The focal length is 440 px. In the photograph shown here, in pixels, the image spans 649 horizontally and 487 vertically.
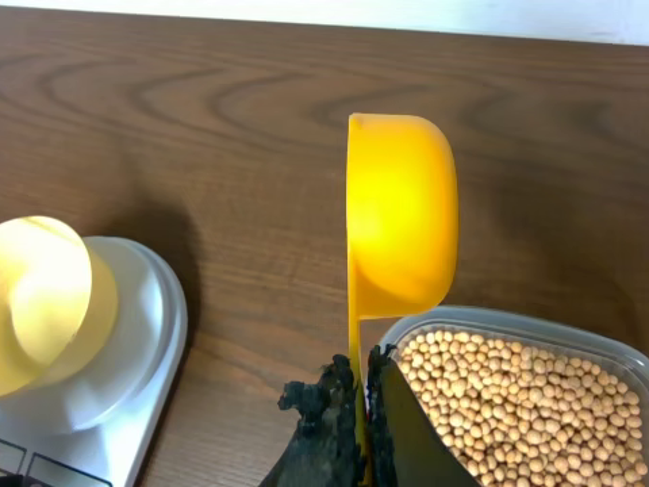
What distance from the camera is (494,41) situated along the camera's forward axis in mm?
396

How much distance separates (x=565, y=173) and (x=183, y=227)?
0.319m

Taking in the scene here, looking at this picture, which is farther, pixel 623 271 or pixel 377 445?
pixel 623 271

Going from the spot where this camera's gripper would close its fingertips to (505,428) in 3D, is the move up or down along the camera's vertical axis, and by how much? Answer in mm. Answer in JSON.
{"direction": "down", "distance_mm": 69}

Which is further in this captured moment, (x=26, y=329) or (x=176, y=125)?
(x=176, y=125)

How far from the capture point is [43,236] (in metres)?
0.314

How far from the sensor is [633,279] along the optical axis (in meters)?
0.302

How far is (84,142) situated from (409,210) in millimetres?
433

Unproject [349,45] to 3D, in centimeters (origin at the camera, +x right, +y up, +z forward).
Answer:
(2.5, 19.2, 42.2)

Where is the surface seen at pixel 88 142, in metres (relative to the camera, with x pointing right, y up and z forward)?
(-0.229, 0.098, 0.437)

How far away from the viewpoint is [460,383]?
0.247 metres

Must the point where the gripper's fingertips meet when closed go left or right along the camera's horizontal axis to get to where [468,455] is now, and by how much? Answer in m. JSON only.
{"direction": "right", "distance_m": 0.074}

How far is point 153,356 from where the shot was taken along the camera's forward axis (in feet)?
1.015

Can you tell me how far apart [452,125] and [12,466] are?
42.0 centimetres

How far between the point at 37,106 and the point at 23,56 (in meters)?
0.081

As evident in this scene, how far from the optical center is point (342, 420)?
74 mm

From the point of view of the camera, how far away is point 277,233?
36.5cm

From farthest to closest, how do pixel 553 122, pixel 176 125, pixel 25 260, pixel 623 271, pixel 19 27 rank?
pixel 19 27 > pixel 176 125 > pixel 553 122 > pixel 25 260 > pixel 623 271

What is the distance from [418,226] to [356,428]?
4.6cm

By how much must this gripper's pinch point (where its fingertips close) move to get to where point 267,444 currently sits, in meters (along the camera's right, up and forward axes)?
(-0.045, -0.106, 0.214)

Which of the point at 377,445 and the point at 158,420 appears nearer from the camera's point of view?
the point at 377,445

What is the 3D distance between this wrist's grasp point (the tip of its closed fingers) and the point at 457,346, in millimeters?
178

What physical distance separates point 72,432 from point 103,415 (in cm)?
2.6

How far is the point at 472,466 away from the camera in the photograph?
0.764ft

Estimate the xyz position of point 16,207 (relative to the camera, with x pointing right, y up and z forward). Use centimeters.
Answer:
(-28.8, 3.4, 42.4)

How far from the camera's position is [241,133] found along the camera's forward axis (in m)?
0.407

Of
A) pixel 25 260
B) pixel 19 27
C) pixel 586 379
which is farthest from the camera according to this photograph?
pixel 19 27
